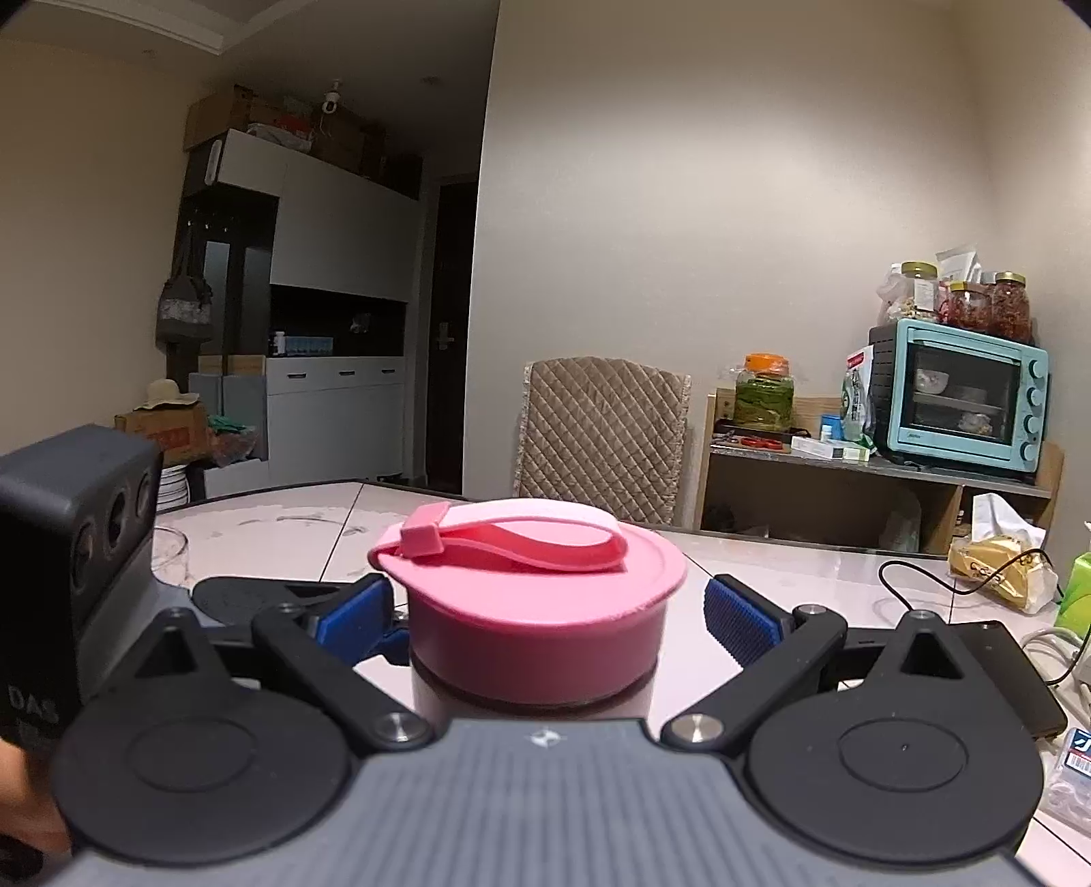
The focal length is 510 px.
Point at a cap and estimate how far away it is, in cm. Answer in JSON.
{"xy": [532, 601], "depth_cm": 10.6}
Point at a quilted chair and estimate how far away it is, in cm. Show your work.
Position in the image: (604, 424)
Endpoints: (519, 429), (683, 448)
Span in the image = √((683 - 519)² + (448 - 429)²) = 165 px
Actual span ≈ 40.6 cm
Distance = focal length × actual span / span in the image = 510 × 40.6 / 165 = 125.5 cm
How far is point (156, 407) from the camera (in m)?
1.569
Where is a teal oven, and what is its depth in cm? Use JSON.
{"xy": [962, 403], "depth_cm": 82.8}
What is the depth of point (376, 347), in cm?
297.9
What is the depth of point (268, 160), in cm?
176.4
